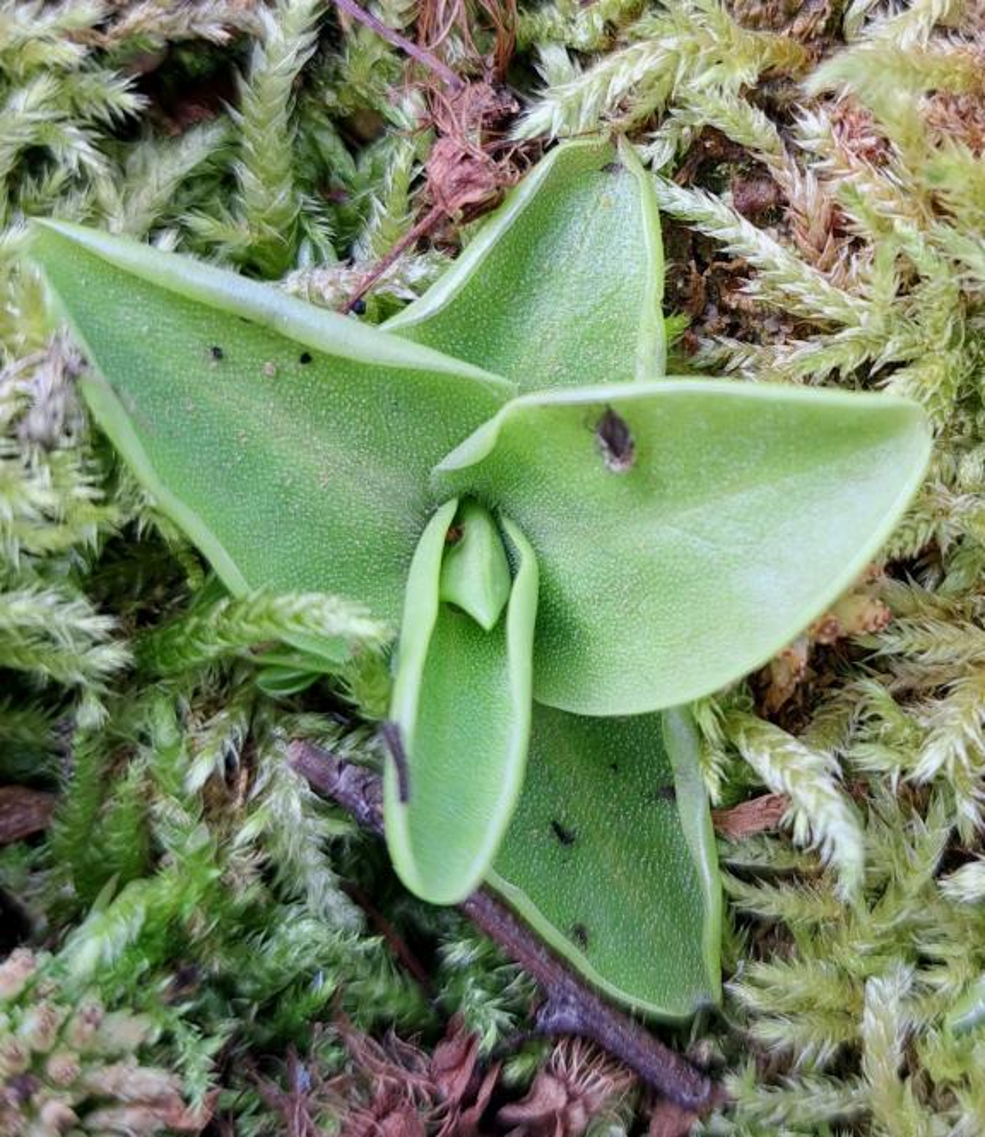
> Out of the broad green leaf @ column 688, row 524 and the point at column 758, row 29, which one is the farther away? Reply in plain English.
Between the point at column 758, row 29 and the broad green leaf @ column 688, row 524, the one that lies farther from the camera is the point at column 758, row 29.
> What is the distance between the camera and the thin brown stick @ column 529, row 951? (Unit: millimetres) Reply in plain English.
The depth of the thin brown stick @ column 529, row 951 is 134 millimetres.
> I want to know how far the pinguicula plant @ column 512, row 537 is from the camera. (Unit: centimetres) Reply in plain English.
In camera coordinates, the pinguicula plant @ column 512, row 537 has a depth of 12.6 centimetres.
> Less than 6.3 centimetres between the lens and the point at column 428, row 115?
no
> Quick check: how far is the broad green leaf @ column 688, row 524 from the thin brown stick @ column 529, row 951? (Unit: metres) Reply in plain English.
The thin brown stick @ column 529, row 951 lies at a distance from the broad green leaf @ column 688, row 524 of about 0.037 metres.
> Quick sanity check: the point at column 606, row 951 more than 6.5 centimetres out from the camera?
yes
